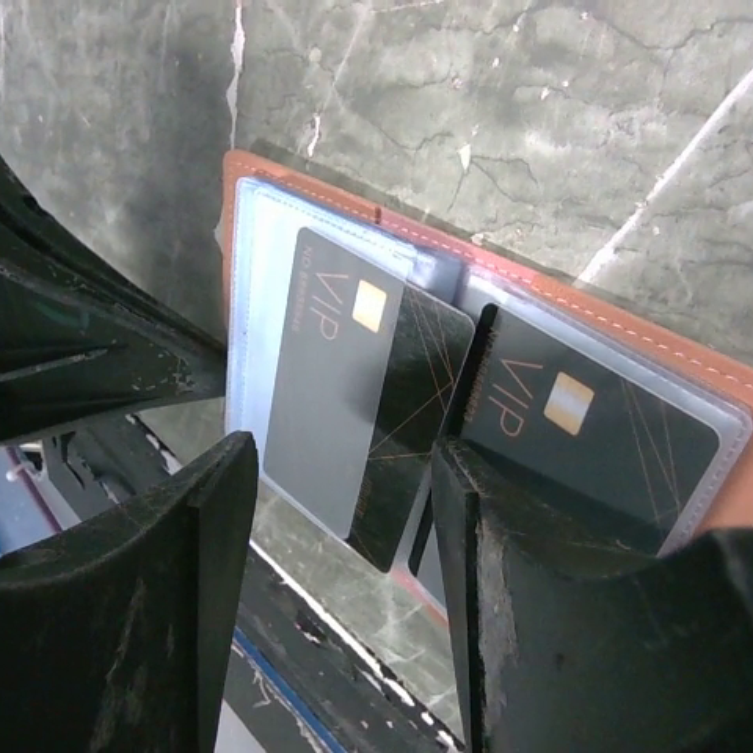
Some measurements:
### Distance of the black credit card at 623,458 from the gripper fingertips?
The gap is 2.4 inches.

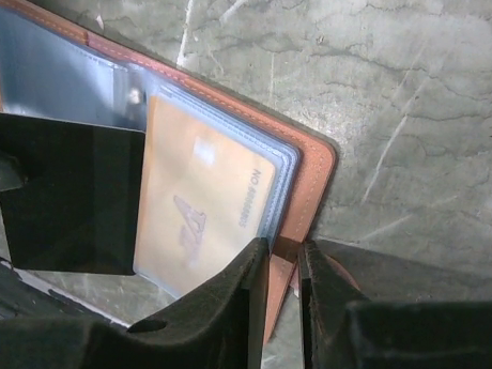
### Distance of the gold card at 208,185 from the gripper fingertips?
The gap is 1.4 inches.

